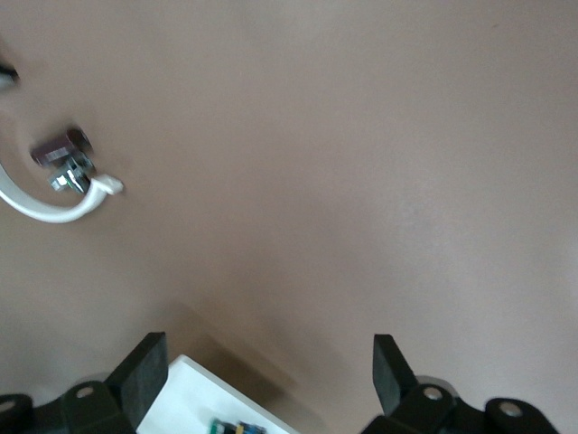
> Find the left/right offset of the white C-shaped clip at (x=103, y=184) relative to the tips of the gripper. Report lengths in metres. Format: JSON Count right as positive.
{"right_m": -0.224}
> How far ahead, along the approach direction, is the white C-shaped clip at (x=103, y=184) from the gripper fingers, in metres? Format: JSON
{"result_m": 0.274}
